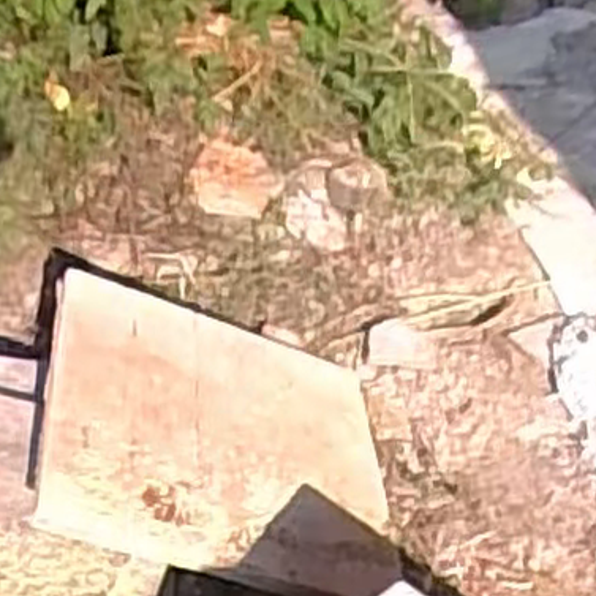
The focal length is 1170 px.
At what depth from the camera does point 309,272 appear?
1.05 meters

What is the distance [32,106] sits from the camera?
3.618 feet

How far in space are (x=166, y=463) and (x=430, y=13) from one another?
2.740ft

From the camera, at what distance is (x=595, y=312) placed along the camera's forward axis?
1.03 metres

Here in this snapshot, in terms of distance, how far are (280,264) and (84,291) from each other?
23.7 centimetres

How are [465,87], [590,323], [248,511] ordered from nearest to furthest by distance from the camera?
[248,511]
[590,323]
[465,87]

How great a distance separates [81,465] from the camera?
2.334 feet

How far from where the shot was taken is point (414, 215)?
1.14m

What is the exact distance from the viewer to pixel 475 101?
4.175ft

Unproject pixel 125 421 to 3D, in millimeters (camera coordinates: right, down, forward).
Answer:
(-112, 81, 768)

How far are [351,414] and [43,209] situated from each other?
1.186 ft

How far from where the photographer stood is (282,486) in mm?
790

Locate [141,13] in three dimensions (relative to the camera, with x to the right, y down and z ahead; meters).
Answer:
(-0.157, -0.287, 1.190)

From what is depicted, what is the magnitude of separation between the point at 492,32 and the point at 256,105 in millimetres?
431

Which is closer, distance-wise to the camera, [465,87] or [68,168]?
[68,168]

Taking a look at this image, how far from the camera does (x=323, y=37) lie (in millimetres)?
1244

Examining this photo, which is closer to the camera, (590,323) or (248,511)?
(248,511)

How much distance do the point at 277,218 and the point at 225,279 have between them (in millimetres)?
93

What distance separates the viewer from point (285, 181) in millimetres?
1136

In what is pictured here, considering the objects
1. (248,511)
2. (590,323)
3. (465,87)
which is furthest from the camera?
(465,87)

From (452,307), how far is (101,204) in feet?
1.11

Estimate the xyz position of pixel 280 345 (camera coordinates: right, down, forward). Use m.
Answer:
(-0.014, 0.039, 0.948)
